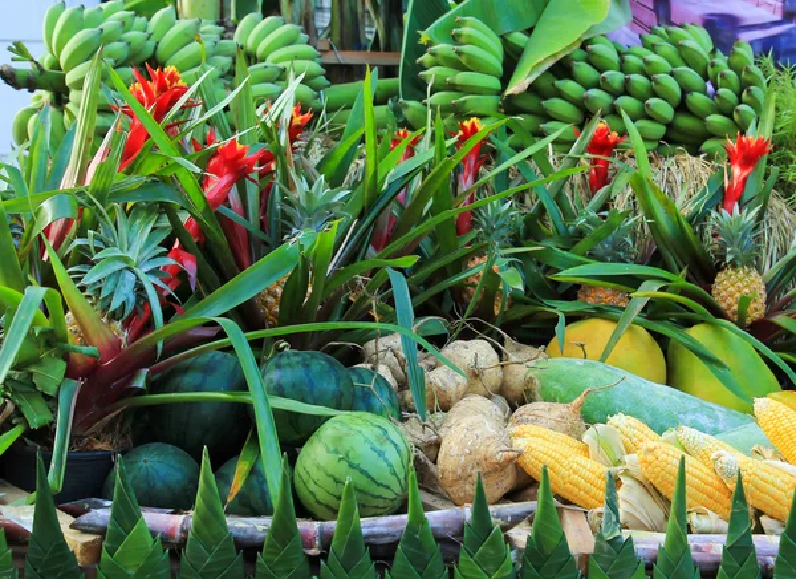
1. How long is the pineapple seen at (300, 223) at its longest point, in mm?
approximately 263 millimeters
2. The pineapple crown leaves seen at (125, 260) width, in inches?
approximately 6.8 inches
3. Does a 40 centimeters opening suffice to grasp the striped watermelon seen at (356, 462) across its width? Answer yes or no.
yes
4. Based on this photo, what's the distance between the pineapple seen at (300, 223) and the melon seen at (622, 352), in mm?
approximately 728 millimeters
